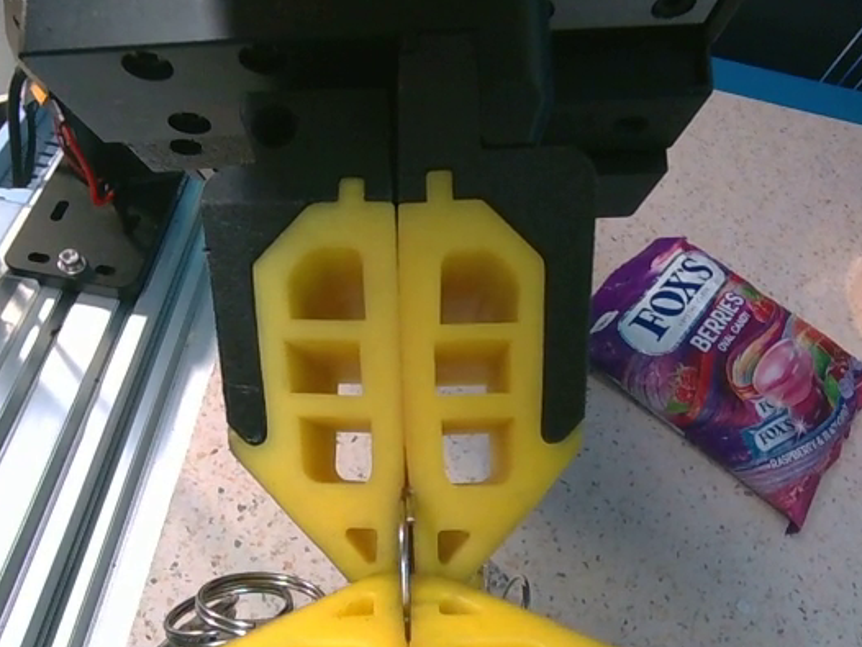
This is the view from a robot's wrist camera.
**If you measured the sweet packet with a tape, what would you get along its longest side? A rough figure will do. Reply in plain English.**
16cm.

**Find the depth of the sweet packet. A rough figure will do. Reply in plain English.**
Estimated at 36cm.

